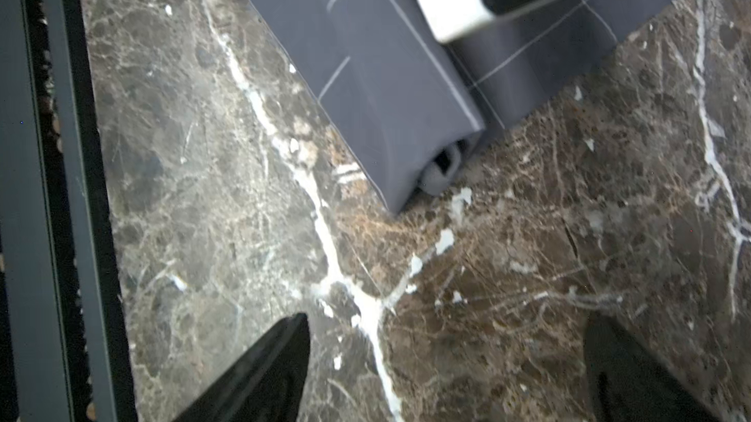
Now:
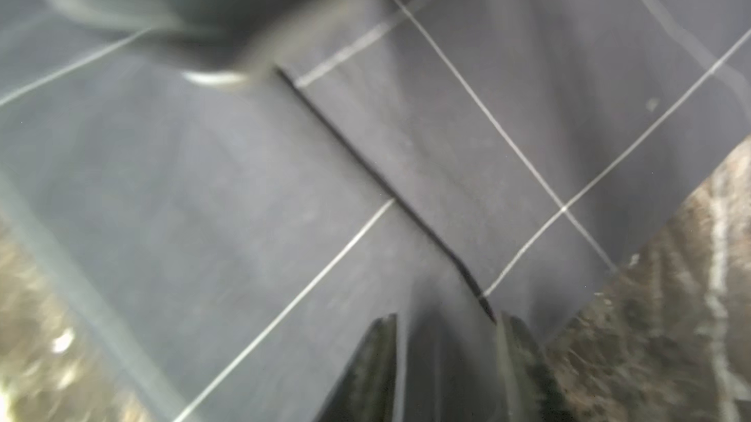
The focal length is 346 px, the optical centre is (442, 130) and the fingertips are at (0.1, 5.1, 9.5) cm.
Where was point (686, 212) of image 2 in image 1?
[678, 18]
